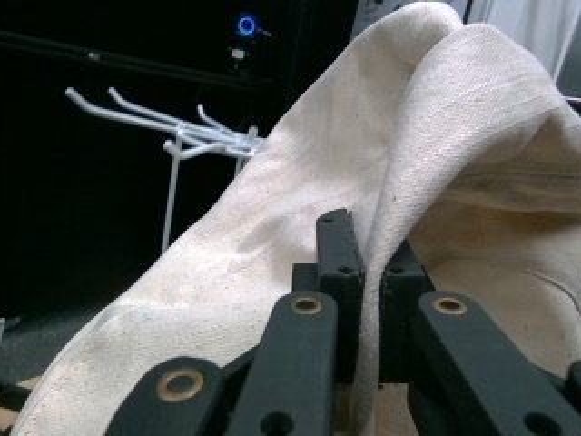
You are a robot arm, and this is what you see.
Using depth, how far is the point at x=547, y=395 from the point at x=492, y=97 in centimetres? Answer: roughly 6.9 cm
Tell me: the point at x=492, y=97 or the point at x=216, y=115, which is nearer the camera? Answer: the point at x=492, y=97
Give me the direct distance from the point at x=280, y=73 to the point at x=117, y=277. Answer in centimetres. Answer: roughly 102.4 cm
